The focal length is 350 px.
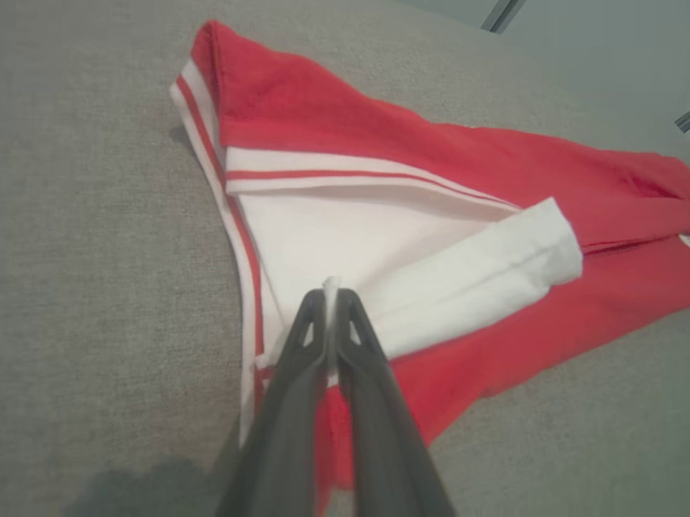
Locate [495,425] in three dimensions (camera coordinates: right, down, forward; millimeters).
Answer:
(67, 74, 153)

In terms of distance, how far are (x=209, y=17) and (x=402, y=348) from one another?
223 mm

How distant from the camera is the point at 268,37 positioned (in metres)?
0.22

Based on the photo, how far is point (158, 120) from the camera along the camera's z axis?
0.519 feet

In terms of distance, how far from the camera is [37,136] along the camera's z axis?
0.13m

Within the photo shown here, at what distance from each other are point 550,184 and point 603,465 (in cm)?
16.0

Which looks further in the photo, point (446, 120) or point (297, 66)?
point (446, 120)

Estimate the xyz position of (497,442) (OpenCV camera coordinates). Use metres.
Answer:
(0.066, 0.080, 0.150)

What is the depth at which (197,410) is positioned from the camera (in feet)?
0.36

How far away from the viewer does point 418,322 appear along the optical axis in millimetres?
128

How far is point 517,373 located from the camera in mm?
153

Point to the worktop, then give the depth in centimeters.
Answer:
[21,251], 11.1 centimeters

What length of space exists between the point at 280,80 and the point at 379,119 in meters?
0.04

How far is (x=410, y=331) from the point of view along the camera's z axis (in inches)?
4.96

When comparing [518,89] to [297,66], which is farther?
[518,89]

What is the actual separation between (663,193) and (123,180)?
0.37 m

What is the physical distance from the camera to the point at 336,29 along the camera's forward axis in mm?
261

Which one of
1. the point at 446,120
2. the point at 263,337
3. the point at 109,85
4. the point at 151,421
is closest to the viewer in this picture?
the point at 151,421
